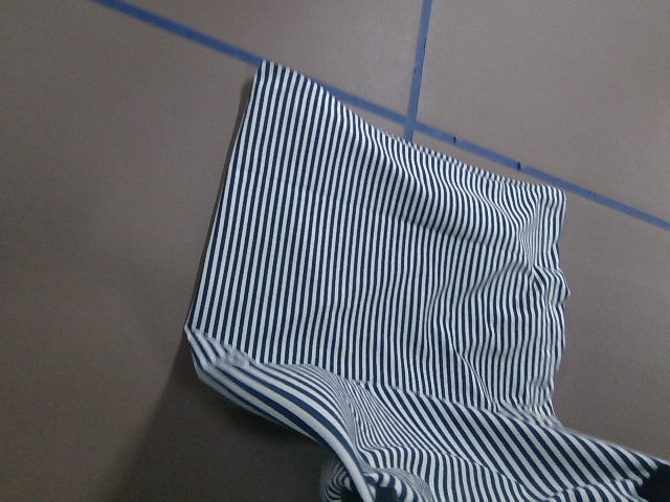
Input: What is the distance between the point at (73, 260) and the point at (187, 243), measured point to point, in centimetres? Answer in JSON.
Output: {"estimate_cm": 8}
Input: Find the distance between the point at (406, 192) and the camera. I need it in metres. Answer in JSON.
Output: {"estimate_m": 0.42}
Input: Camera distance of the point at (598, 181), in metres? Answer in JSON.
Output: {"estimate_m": 0.53}
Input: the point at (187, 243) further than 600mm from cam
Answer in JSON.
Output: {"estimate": false}
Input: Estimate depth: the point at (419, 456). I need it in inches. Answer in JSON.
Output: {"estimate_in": 15}
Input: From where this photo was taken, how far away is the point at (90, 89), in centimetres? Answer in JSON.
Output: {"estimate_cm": 36}
